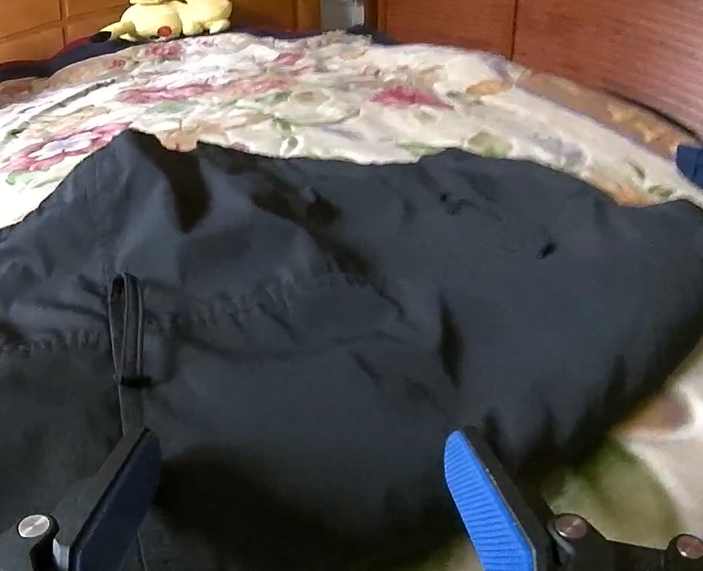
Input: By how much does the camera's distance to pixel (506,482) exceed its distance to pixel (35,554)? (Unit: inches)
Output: Pixel (506,482) is farther from the camera than pixel (35,554) by 1.3 inches.
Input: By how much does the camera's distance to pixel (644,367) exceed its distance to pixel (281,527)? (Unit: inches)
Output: Pixel (644,367) is farther from the camera than pixel (281,527) by 2.2 inches.
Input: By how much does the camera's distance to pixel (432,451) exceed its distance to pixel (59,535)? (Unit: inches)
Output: Pixel (432,451) is farther from the camera than pixel (59,535) by 2.8 inches.
